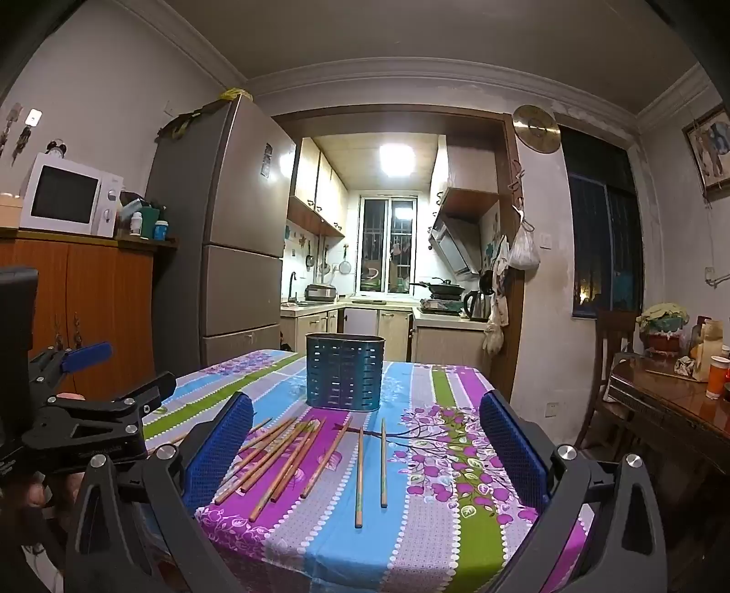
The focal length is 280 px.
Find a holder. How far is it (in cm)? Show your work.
Position in the image: (345, 371)
Edge pixels: (306, 370), (382, 375)
Size in the image = sqrt((382 - 306)^2 + (375 - 370)^2) = 76 px
Actual size: about 14.7 cm
Distance = focal length * actual size / size in the image = 280 * 14.7 / 76 = 54.2 cm
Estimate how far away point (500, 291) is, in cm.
148.9
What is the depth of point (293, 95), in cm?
151.4
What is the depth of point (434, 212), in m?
2.506
